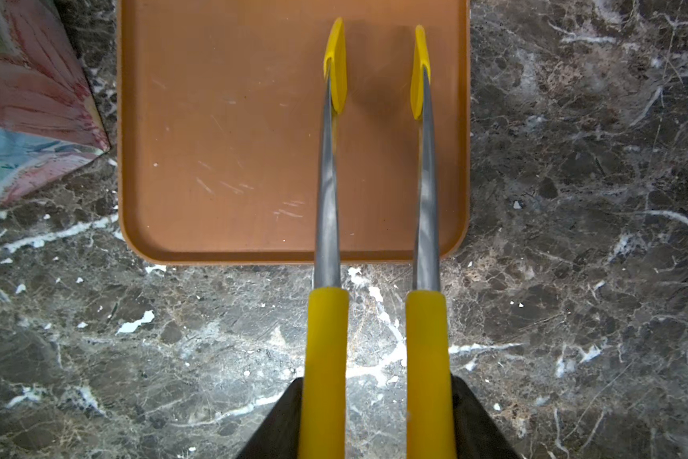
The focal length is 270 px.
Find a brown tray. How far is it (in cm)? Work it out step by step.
Pixel: (222, 86)
Endpoints: (118, 125), (469, 125)
Apparent span = 469 - 118 = 351 px
Real span ≈ 27.7 cm
Depth = focal length · real span / apparent span = 270 · 27.7 / 351 = 21.3 cm
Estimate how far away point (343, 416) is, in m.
0.08
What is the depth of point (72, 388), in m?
0.21
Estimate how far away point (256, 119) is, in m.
0.22
